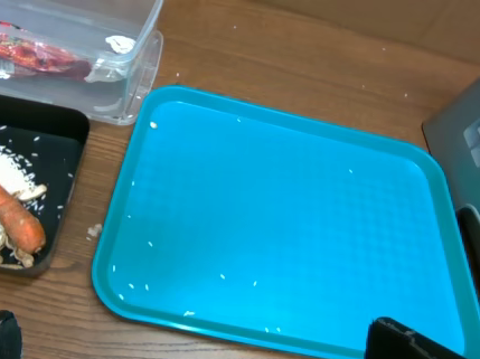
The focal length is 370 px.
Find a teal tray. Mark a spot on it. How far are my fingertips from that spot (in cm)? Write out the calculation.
Where the fingertips would meet: pixel (191, 331), depth ≈ 9.5 cm
Teal tray: pixel (284, 213), depth ≈ 42.3 cm
Forward = object depth - fingertip depth = 42.3 - 9.5 = 32.8 cm
Right of the fingertips ≈ 10.5 cm
Down from the fingertips ≈ -2.2 cm
Total distance = sqrt(forward^2 + right^2 + down^2) = sqrt(32.8^2 + 10.5^2 + (-2.2)^2) = 34.5 cm
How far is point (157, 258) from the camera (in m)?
0.367
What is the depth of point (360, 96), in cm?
56.1
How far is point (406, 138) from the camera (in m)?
0.533
